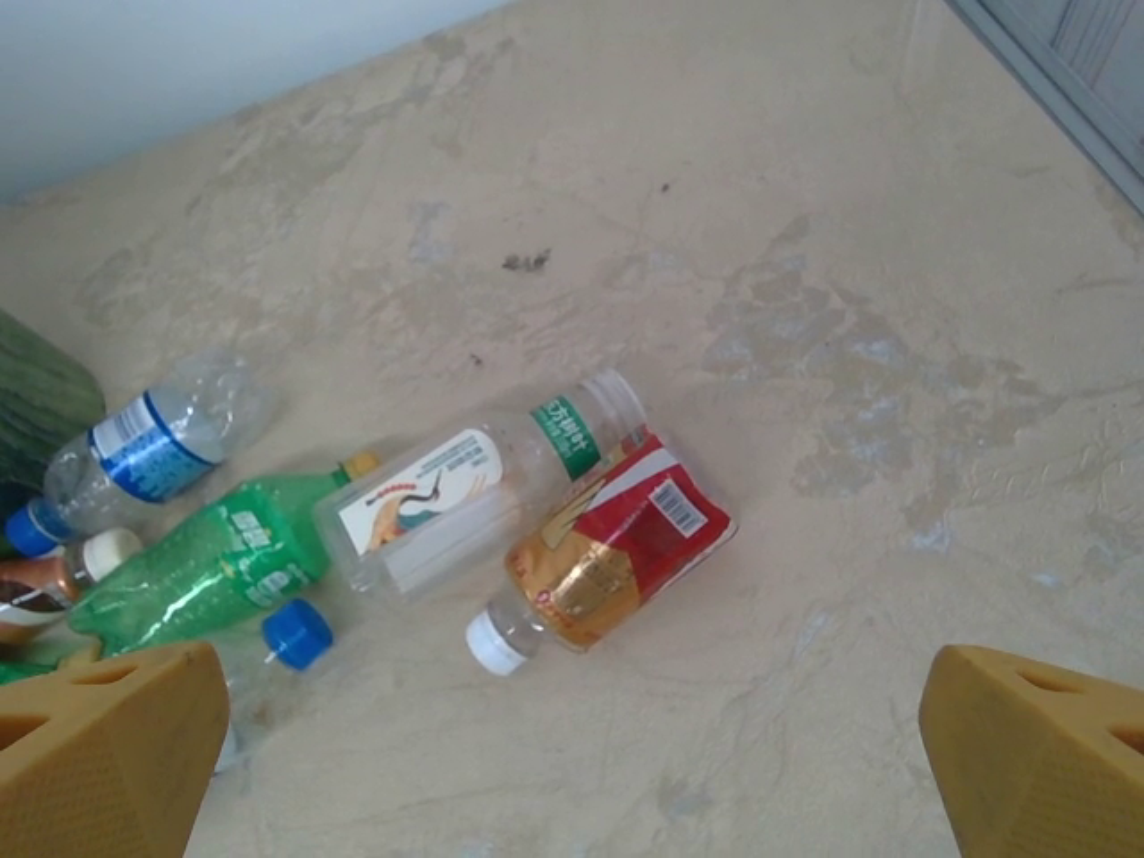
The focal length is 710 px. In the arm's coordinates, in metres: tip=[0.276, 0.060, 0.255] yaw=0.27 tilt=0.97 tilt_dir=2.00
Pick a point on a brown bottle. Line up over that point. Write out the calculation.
Brown bottle: at (42, 588)
Where the gripper would land: (704, 758)
Offset right in the picture: about -0.344 m
Offset up in the picture: about 0.083 m
Picture right, in the arm's axes = (cos(yaw), sin(yaw)) = (cos(0.27), sin(0.27)) = (0.964, 0.267)
Picture up, in the arm's axes = (-sin(yaw), cos(yaw)) = (-0.267, 0.964)
Move = offset right * picture right + offset up * picture up = -0.344 * (0.964, 0.267) + 0.083 * (-0.267, 0.964) = (-0.354, -0.012) m
Goal = tip + move = (0.276, 0.060) + (-0.354, -0.012) = (-0.078, 0.048) m
Length of the move = sqrt((-0.354)^2 + (-0.012)^2) = 0.354 m
Lined up already (within 0.02 m)? 0.354 >= 0.02, so no
